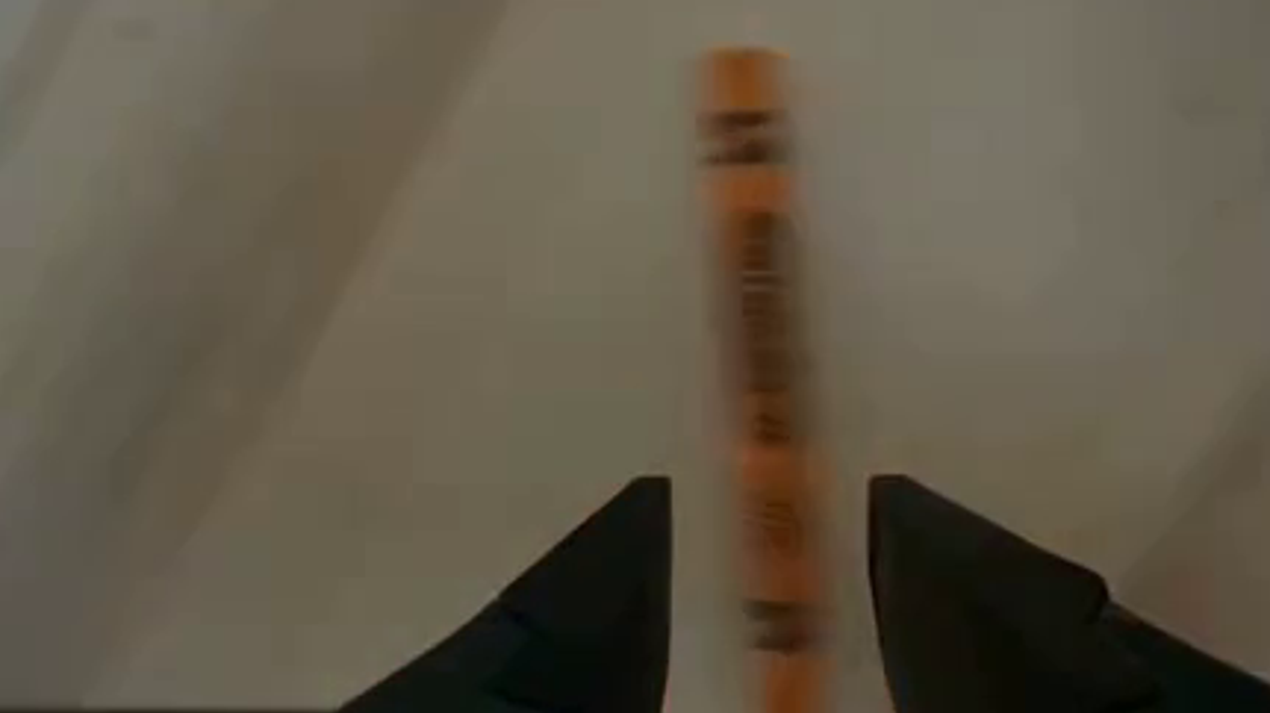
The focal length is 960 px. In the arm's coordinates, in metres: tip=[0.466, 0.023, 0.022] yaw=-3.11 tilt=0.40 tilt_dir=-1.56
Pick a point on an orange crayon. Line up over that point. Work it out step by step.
Orange crayon: pixel (758, 384)
Where the gripper would land: (777, 511)
Offset right in the image: about -0.002 m
Offset up in the image: about 0.017 m
Image right, in the arm's axes = (cos(yaw), sin(yaw)) = (cos(-3.11), sin(-3.11)) = (-1.000, -0.032)
Image up, in the arm's axes = (-sin(yaw), cos(yaw)) = (0.032, -1.000)
Move = offset right * image right + offset up * image up = -0.002 * (-1.000, -0.032) + 0.017 * (0.032, -1.000) = (0.003, -0.017) m
Target = tip + move = (0.466, 0.023) + (0.003, -0.017) = (0.469, 0.006) m
Distance to move = sqrt(0.003^2 + (-0.017)^2) = 0.017 m
Lined up already (within 0.02 m)? 0.017 < 0.02, so yes
